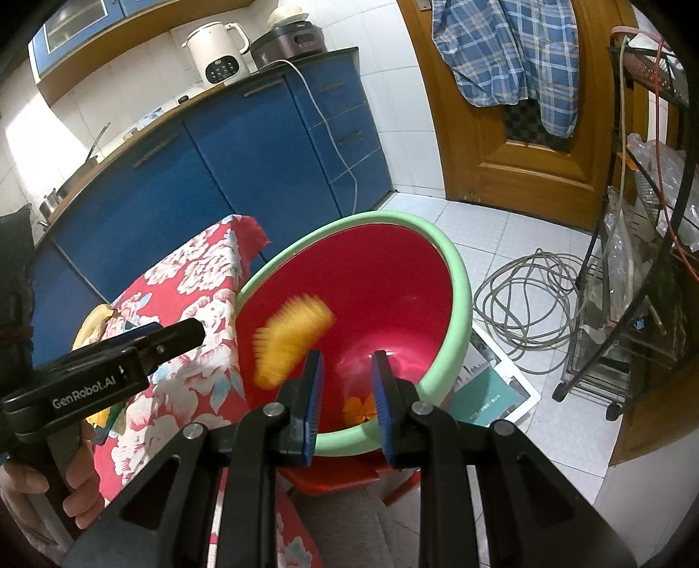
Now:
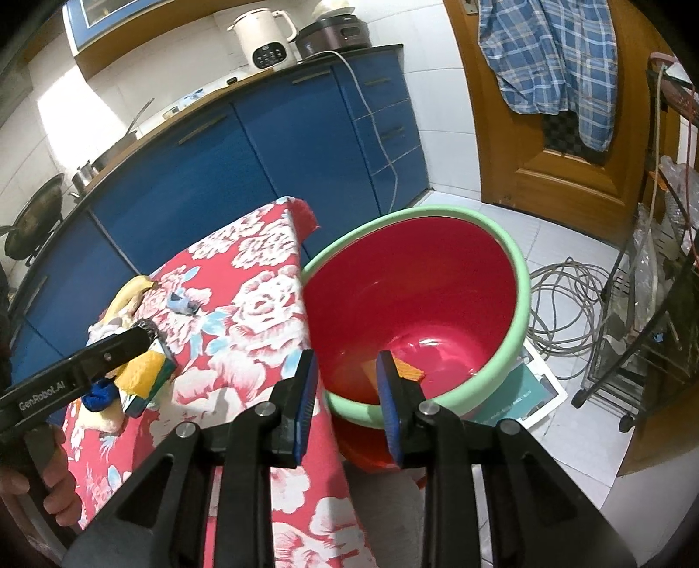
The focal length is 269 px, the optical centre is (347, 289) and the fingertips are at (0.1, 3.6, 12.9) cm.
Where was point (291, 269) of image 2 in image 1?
[225, 293]
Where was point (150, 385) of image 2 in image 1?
[107, 415]
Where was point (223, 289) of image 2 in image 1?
[168, 316]
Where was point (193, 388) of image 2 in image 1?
[142, 415]
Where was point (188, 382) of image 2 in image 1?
[138, 410]
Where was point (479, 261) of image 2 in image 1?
[421, 266]
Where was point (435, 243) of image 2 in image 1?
[376, 251]
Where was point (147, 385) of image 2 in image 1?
[104, 415]
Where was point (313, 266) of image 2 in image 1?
[251, 287]
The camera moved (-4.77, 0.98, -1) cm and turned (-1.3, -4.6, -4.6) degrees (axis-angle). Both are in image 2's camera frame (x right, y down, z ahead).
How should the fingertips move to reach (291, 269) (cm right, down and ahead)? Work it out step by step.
Match in image 1: (225, 293)
Lens distortion: too large to triangulate
Depth by eye ≈ 28.3 cm
Right of the camera = (x - centre x) · depth / focal length = (291 - 347) · 28.3 / 269 = -5.9 cm
Down from the camera = (y - centre y) · depth / focal length = (269 - 289) · 28.3 / 269 = -2.1 cm
From the fingertips = (right, down, depth) - fingertips = (-5.9, -2.1, 28.3) - (0.1, 3.6, 12.9) = (-6.0, -5.7, 15.4) cm
If I closed now, would that point be between the fingertips? no
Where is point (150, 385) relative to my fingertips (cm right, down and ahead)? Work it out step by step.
Match in image 1: (107, 415)
Lens distortion: too large to triangulate
Depth by eye ≈ 19.6 cm
Right of the camera ≈ -19.1 cm
Down from the camera ≈ 9.3 cm
From the fingertips = (right, down, depth) - fingertips = (-19.1, 9.3, 19.6) - (0.1, 3.6, 12.9) = (-19.2, 5.7, 6.7) cm
If I closed now, would that point be between the fingertips? no
